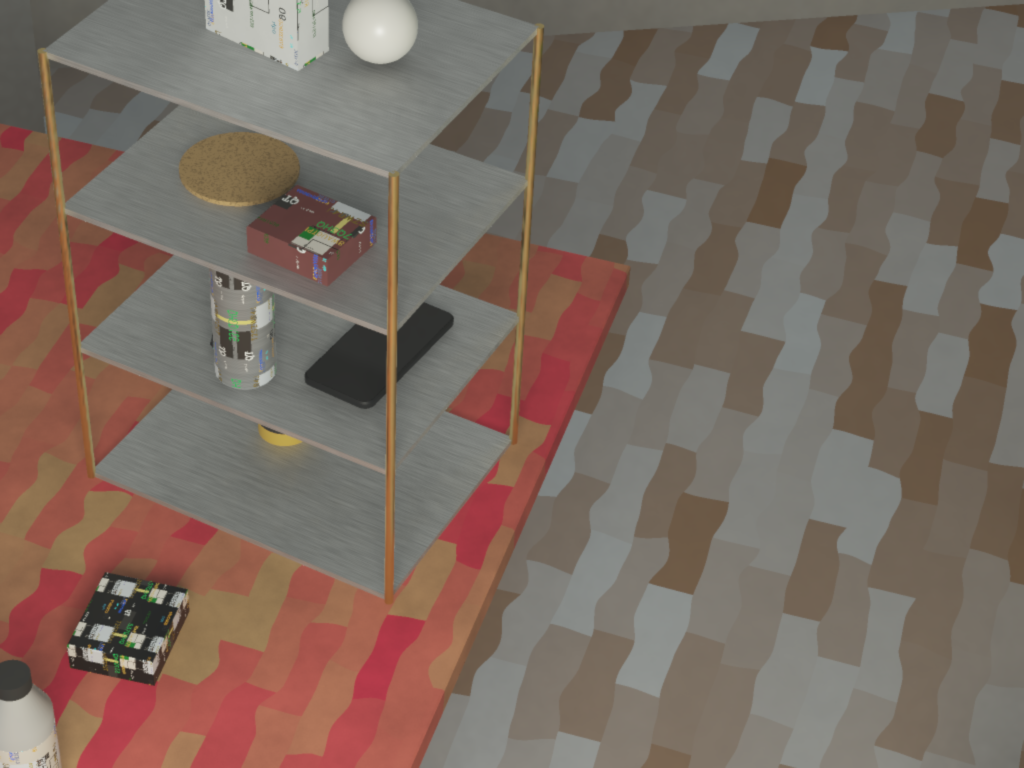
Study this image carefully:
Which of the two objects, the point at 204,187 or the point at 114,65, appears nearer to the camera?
the point at 114,65

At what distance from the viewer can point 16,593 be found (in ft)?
6.122

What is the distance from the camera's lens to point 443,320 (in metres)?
1.912

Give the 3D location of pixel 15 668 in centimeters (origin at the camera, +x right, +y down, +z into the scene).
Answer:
(-37.4, 21.4, 161.8)

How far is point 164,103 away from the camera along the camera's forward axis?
3.757 metres

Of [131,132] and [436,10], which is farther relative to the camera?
[131,132]

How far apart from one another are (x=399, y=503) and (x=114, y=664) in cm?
31.3

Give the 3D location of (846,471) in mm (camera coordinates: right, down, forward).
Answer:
(488, 128, 3133)

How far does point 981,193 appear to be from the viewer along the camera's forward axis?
12.034 ft

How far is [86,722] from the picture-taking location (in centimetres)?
176.3

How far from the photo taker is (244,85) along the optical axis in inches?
65.04

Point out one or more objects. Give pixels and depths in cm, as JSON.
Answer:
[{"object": "phone", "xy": [366, 357], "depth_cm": 186.9}, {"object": "coaster", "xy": [239, 169], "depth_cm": 181.9}]

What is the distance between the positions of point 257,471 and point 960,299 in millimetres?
1760

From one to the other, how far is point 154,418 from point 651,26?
2182 millimetres

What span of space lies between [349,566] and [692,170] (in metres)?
1.910

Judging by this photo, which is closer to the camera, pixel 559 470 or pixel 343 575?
pixel 343 575

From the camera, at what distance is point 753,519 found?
3.050m

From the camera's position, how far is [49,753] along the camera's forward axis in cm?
165.4
